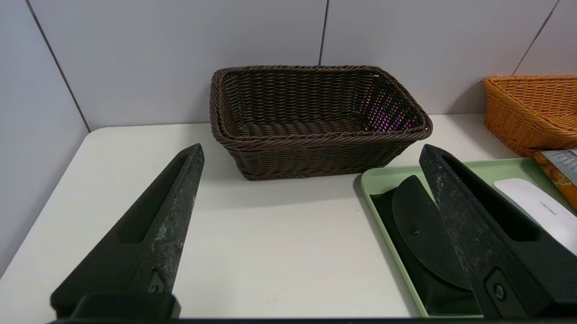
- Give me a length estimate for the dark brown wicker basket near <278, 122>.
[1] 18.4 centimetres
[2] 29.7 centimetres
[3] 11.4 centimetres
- [2]
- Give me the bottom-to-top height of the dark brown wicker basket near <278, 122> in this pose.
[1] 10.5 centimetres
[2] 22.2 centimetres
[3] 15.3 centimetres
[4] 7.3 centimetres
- [1]
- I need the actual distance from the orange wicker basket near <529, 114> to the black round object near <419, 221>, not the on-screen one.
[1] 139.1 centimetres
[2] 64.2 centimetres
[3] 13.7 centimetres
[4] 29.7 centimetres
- [4]
